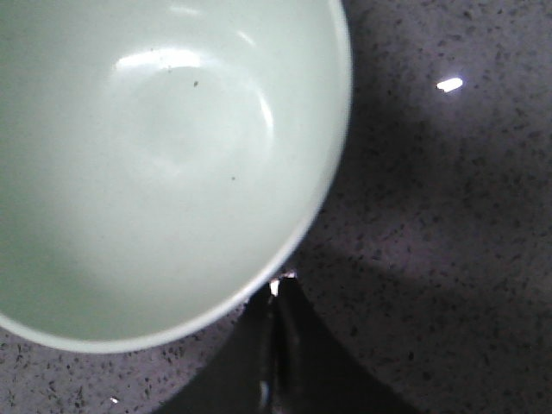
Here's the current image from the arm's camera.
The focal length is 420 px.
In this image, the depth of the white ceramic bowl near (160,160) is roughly 0.163 meters.
